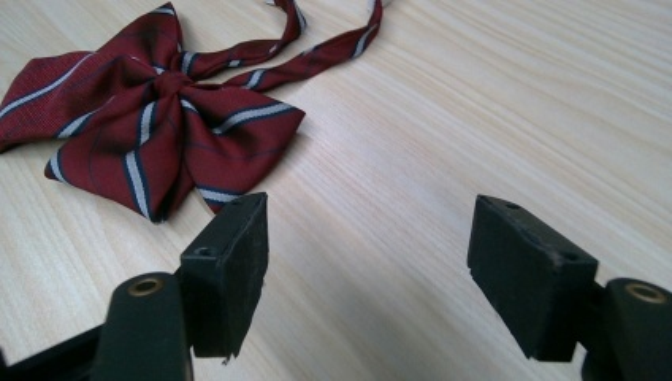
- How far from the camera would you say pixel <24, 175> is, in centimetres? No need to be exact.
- About 16cm.
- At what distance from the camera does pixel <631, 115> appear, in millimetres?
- About 158mm.
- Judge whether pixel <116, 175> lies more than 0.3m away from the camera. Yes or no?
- No.
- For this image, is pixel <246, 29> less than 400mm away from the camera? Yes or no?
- Yes.
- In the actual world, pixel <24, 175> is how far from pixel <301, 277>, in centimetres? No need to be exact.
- About 14cm.
